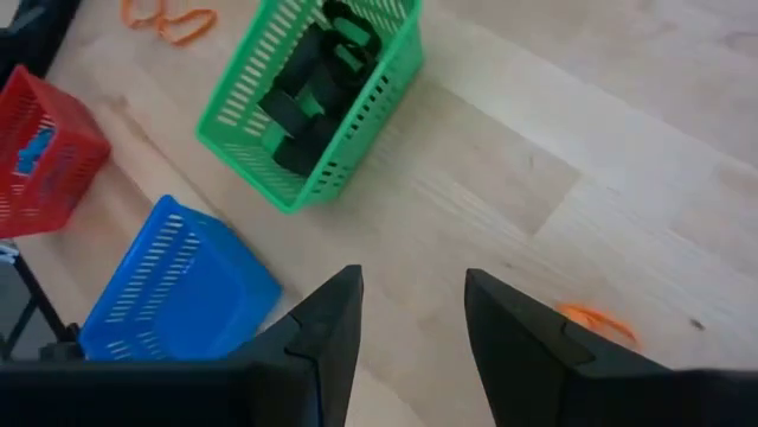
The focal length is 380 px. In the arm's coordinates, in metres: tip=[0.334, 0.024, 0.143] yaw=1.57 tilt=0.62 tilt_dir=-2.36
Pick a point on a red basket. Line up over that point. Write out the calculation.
Red basket: at (40, 193)
Where the gripper would land: (503, 259)
Offset right in the image ≈ -0.432 m
Offset up in the image ≈ 0.058 m
Image right, in the arm's axes = (cos(yaw), sin(yaw)) = (cos(1.57), sin(1.57)) = (0.001, 1.000)
Image up, in the arm's axes = (-sin(yaw), cos(yaw)) = (-1.000, 0.001)
Move = offset right × image right + offset up × image up = -0.432 × (0.001, 1.000) + 0.058 × (-1.000, 0.001) = (-0.058, -0.432) m
Target = tip + move = (0.334, 0.024) + (-0.058, -0.432) = (0.276, -0.408) m
Length of the move = √((-0.058)² + (-0.432)²) = 0.436 m
Lined up before moving (within 0.02 m)? 0.436 ≥ 0.02, so no
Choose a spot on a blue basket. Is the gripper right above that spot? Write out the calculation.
Blue basket: at (191, 295)
Where the gripper would land: (503, 259)
Offset right in the image ≈ -0.266 m
Offset up in the image ≈ -0.037 m
Image right, in the arm's axes = (cos(yaw), sin(yaw)) = (cos(1.57), sin(1.57)) = (0.001, 1.000)
Image up, in the arm's axes = (-sin(yaw), cos(yaw)) = (-1.000, 0.001)
Move = offset right × image right + offset up × image up = -0.266 × (0.001, 1.000) + (-0.037) × (-1.000, 0.001) = (0.037, -0.266) m
Target = tip + move = (0.334, 0.024) + (0.037, -0.266) = (0.371, -0.242) m
Length of the move = √(0.037² + (-0.266)²) = 0.269 m
Lined up (within 0.02 m)? 0.269 ≥ 0.02, so no
